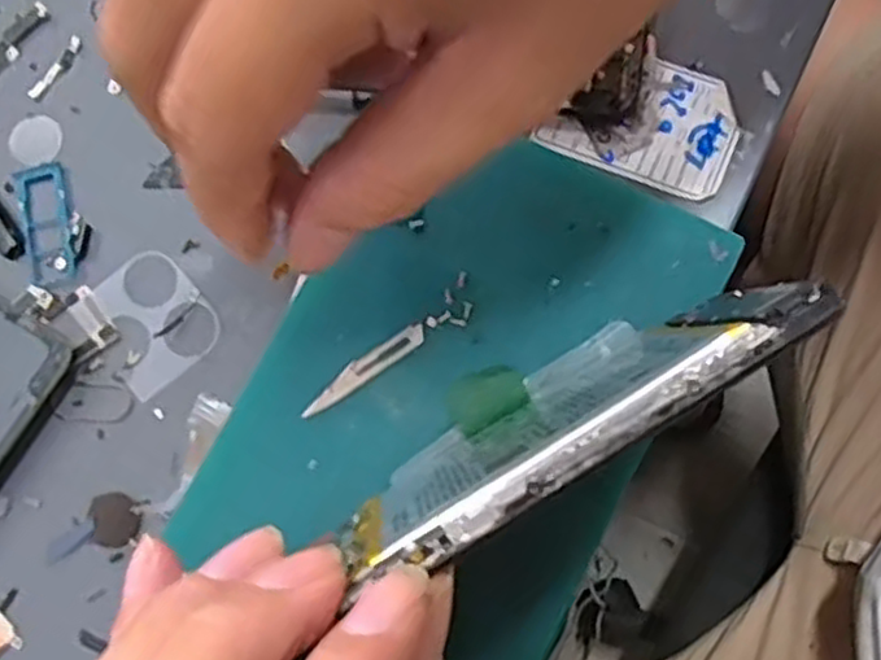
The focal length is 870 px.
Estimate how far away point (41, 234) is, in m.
0.266
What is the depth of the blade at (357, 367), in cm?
24.0
